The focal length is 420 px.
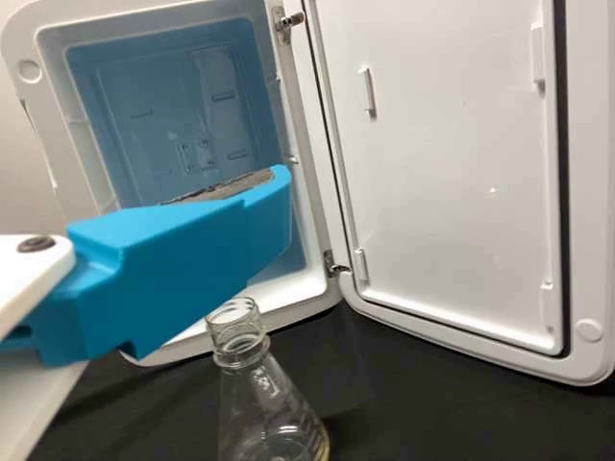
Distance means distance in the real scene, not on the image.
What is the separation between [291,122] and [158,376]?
0.31 m

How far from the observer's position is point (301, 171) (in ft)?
1.52

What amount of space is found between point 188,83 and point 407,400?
49.4cm

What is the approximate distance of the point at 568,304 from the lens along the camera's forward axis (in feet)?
0.97

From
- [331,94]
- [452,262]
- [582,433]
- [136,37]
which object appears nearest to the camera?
[582,433]

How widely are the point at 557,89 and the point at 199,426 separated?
369 millimetres

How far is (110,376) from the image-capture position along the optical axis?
470mm

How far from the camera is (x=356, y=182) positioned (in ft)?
1.35

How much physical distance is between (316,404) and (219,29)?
444 mm

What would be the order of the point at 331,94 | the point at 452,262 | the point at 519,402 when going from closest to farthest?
the point at 519,402 < the point at 452,262 < the point at 331,94

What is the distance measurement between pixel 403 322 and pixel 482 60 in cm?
25.0

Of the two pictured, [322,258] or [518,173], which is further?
[322,258]

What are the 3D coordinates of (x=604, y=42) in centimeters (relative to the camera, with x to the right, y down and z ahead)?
(16.3, -10.2, 22.8)

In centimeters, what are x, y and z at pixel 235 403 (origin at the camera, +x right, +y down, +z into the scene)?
(-4.3, 10.9, 26.5)

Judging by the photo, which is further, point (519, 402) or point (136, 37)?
point (136, 37)

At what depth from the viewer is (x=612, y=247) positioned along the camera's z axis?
0.26 metres

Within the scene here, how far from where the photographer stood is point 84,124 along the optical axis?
1.461ft

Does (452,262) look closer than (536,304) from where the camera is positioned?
No

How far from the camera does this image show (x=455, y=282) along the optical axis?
0.36 metres

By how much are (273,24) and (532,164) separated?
277 mm

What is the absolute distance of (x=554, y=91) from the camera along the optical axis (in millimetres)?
255

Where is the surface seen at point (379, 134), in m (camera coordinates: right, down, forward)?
(0.067, -0.086, 0.371)

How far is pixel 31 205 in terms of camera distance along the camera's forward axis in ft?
3.03
